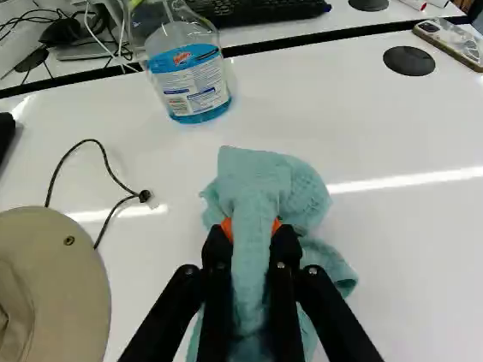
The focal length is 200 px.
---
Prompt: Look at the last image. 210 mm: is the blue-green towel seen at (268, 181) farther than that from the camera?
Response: No.

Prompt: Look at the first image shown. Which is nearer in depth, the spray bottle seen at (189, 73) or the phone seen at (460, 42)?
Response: The spray bottle.

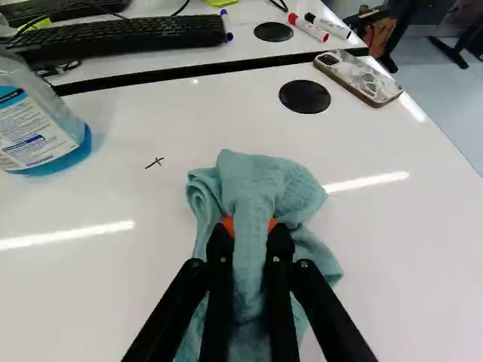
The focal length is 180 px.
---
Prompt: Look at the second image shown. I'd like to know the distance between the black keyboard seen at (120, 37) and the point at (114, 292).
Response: Roughly 438 mm.

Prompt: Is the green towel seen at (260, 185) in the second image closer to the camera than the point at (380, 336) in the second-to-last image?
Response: Yes.

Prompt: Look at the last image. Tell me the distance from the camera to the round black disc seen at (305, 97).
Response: Roughly 311 mm.

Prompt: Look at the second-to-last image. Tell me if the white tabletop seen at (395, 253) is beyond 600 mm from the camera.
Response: No.

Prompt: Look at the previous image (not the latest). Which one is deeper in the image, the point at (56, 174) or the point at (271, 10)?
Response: The point at (271, 10).

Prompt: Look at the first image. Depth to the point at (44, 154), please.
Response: Roughly 351 mm.

